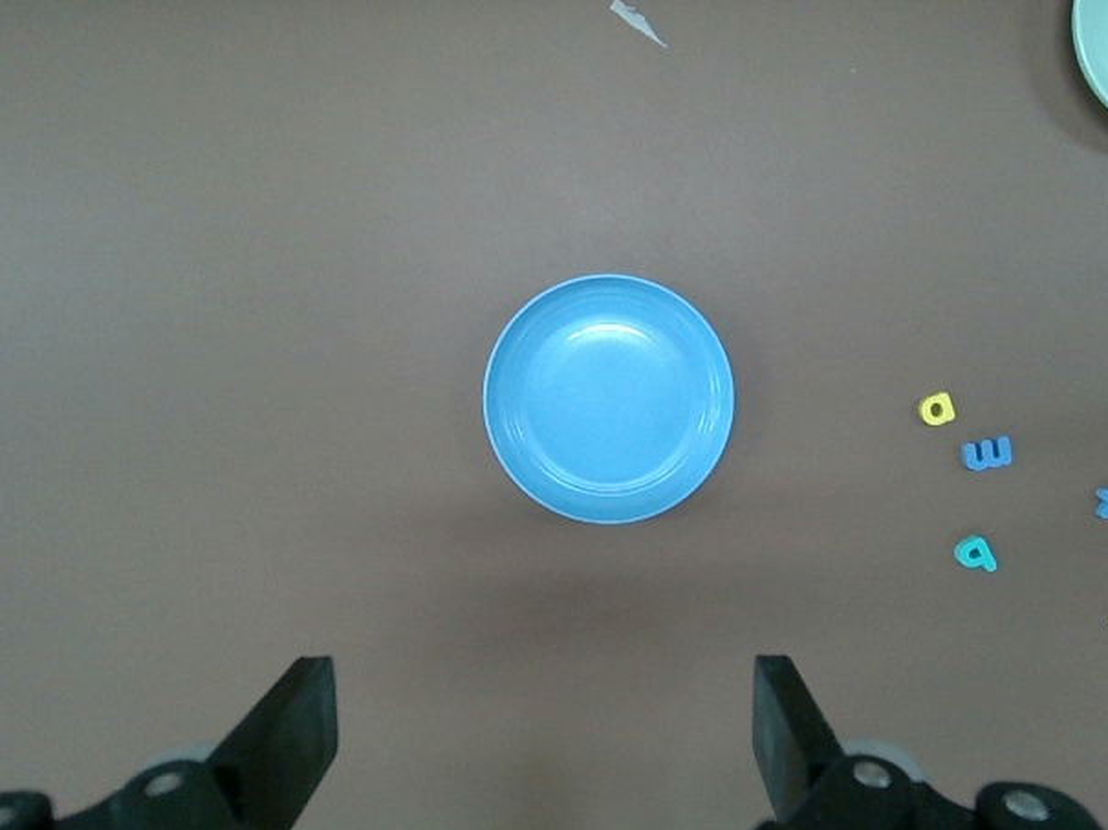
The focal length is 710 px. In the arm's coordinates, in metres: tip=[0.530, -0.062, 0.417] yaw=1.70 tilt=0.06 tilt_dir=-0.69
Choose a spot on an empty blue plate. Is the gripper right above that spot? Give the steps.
Empty blue plate: pixel (608, 396)
Where the gripper would land: (600, 414)
Error right in the image ≈ 0.007 m
Error up in the image ≈ 0.014 m
Image right, in the arm's axes = (cos(yaw), sin(yaw)) = (cos(1.70), sin(1.70)) = (-0.129, 0.992)
Image up, in the arm's axes = (-sin(yaw), cos(yaw)) = (-0.992, -0.129)
Move = error right × image right + error up × image up = 0.007 × (-0.129, 0.992) + 0.014 × (-0.992, -0.129) = (-0.015, 0.005) m
Goal = tip + move = (0.530, -0.062) + (-0.015, 0.005) = (0.515, -0.057) m
Length of the move = √((-0.015)² + 0.005²) = 0.016 m
Lined up (within 0.02 m)? 0.016 < 0.02, so yes
